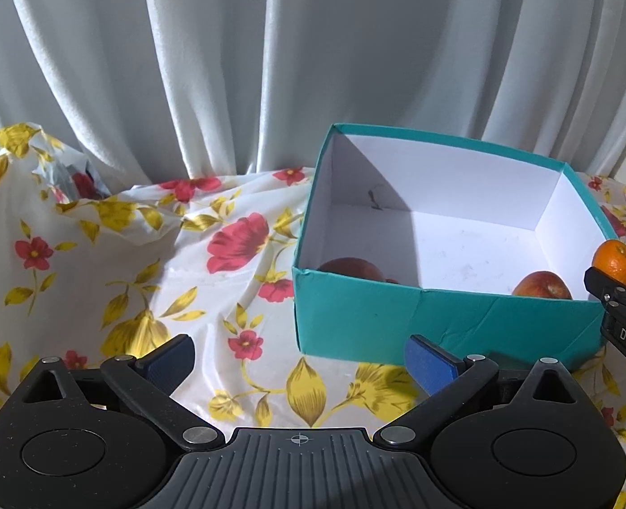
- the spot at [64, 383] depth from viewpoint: 6.6 cm
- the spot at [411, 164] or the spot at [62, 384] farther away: the spot at [411, 164]
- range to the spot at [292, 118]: 38.9 cm
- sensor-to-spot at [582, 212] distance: 27.0 cm
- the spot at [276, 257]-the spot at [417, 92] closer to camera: the spot at [276, 257]
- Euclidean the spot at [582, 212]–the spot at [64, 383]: 41.7 cm
